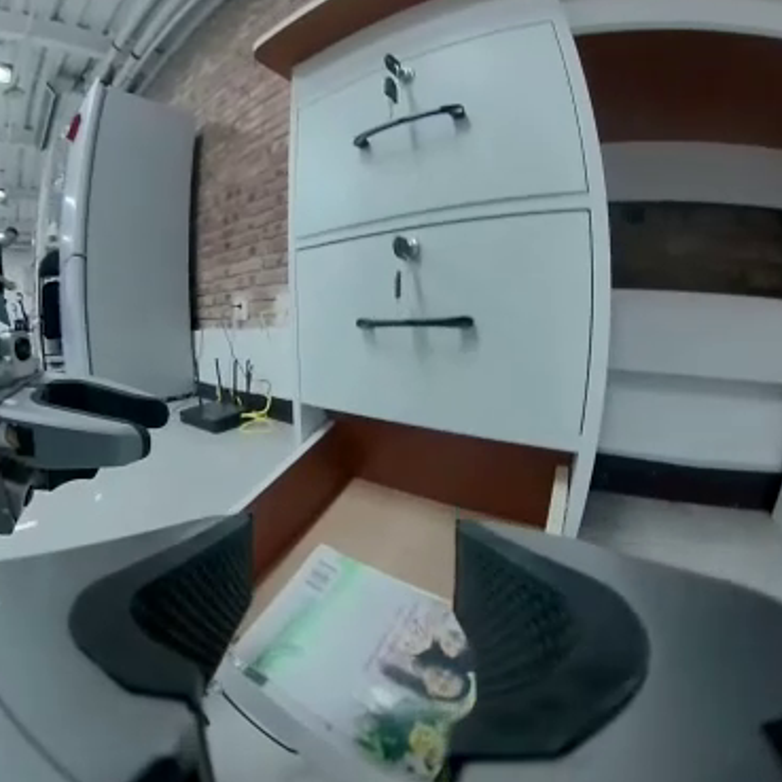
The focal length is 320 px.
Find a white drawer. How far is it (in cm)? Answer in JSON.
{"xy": [507, 376], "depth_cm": 24.6}
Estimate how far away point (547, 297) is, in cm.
22.0
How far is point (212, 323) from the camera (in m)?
1.48
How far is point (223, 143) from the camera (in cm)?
130.7
